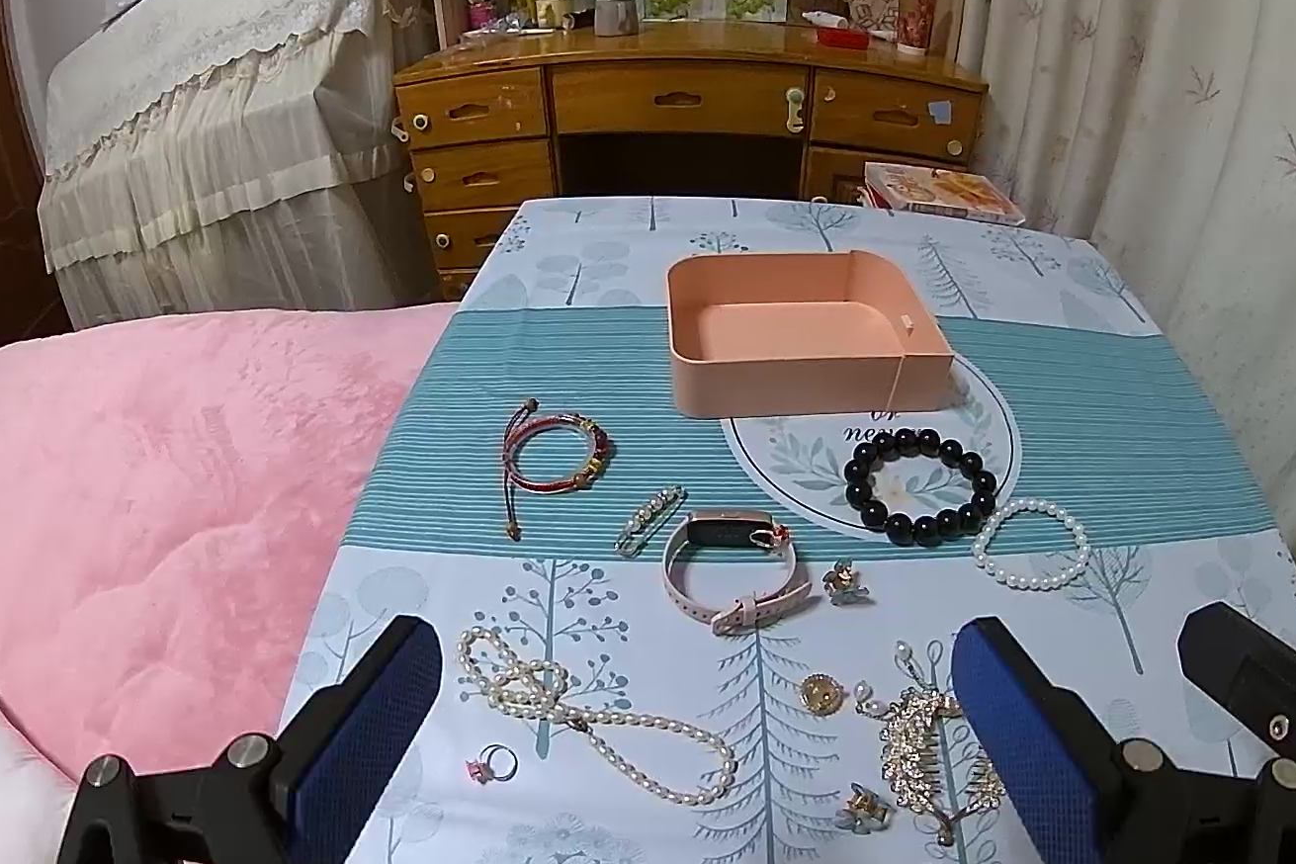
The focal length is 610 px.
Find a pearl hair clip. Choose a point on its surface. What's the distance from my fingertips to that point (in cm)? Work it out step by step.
Where the fingertips would meet: pixel (689, 610), depth ≈ 13.1 cm
Pearl hair clip: pixel (651, 520), depth ≈ 33.1 cm
Ahead = object depth - fingertip depth = 33.1 - 13.1 = 20.0 cm
Right of the fingertips ≈ -2.1 cm
Down from the fingertips ≈ 0.3 cm
Straight-line distance = sqrt(ahead^2 + right^2 + down^2) = sqrt(20.0^2 + (-2.1)^2 + 0.3^2) = 20.1 cm
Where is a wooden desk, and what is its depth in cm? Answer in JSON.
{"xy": [684, 98], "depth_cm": 100.2}
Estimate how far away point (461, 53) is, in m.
1.05
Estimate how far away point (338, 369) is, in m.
0.61
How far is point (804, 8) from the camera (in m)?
1.24
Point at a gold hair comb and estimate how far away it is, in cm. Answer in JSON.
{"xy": [926, 745], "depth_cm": 24.0}
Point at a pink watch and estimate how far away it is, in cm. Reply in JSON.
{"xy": [734, 577], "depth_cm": 30.6}
